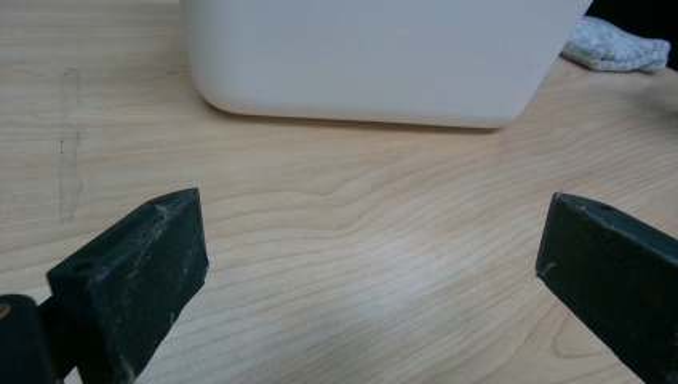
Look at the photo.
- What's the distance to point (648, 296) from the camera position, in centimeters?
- 6.3 cm, roughly.
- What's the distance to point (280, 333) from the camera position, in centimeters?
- 13.3 cm, roughly.
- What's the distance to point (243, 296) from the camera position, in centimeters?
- 14.1 cm, roughly.
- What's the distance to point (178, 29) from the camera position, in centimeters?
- 31.9 cm, roughly.
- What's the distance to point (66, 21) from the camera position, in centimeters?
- 29.6 cm, roughly.
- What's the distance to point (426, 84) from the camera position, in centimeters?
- 22.1 cm, roughly.
